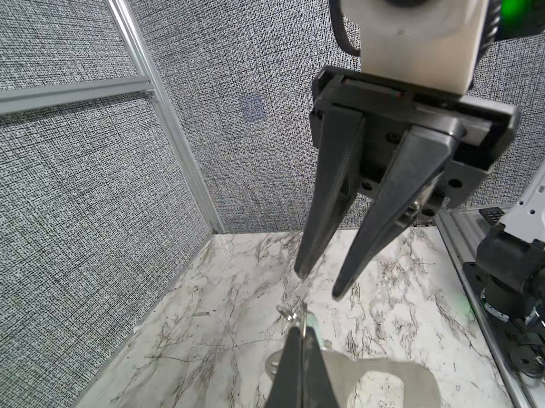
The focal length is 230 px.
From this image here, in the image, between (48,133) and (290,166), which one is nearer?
(48,133)

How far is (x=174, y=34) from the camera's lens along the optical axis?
0.631 metres

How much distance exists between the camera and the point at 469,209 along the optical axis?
579mm

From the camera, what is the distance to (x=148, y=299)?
0.652 metres

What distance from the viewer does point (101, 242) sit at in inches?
22.72

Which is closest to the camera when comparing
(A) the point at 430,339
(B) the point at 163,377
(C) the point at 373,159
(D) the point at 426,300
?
(C) the point at 373,159

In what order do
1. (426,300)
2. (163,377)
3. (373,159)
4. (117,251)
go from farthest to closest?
(117,251) > (163,377) > (426,300) > (373,159)

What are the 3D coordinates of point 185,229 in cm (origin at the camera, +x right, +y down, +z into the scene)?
(-27.7, 8.0, 79.7)

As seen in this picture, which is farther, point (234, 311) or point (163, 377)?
point (234, 311)

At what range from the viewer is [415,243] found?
1.763 ft

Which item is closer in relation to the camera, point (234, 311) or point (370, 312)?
point (370, 312)

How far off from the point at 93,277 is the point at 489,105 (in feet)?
2.285

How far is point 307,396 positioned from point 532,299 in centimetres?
46.2

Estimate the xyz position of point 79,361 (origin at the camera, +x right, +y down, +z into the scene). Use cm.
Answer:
(-38.6, 29.9, 51.2)

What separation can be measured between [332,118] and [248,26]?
1.883ft

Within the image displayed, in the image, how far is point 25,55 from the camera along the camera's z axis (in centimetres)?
48.2

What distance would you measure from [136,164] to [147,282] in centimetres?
29.8

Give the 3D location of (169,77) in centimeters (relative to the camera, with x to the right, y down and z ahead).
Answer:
(-28.1, -33.0, 69.3)

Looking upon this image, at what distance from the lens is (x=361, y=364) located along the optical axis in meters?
0.359

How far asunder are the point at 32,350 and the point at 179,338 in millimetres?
236

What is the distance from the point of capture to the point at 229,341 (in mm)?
473

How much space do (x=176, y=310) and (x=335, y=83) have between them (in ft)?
2.025

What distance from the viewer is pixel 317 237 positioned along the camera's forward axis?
109 mm
